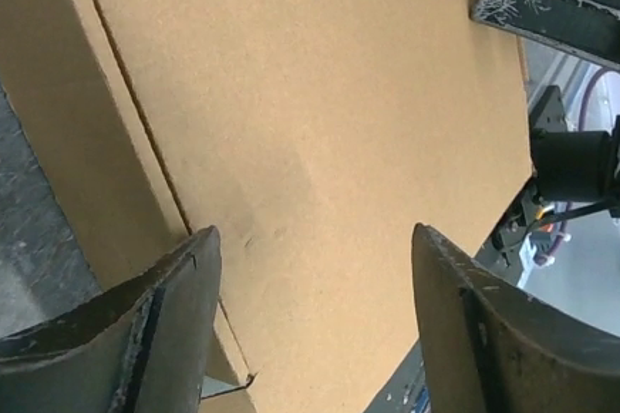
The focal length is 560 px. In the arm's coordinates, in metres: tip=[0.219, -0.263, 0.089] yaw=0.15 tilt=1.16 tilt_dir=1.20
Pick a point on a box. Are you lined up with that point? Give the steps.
Box: pixel (218, 13)
Spot straight below the gripper: (251, 237)
Gap right in the picture: about -0.015 m
Gap up in the picture: about 0.062 m
Picture right, in the arm's axes = (cos(yaw), sin(yaw)) = (cos(0.15), sin(0.15)) = (0.989, 0.149)
Picture up, in the arm's axes = (-sin(yaw), cos(yaw)) = (-0.149, 0.989)
Move = gap right * picture right + gap up * picture up = -0.015 * (0.989, 0.149) + 0.062 * (-0.149, 0.989) = (-0.024, 0.059) m
Target = tip + move = (0.219, -0.263) + (-0.024, 0.059) = (0.195, -0.204) m
Length of the move = sqrt((-0.024)^2 + 0.059^2) = 0.064 m
Lined up (within 0.02 m)? 0.064 >= 0.02, so no
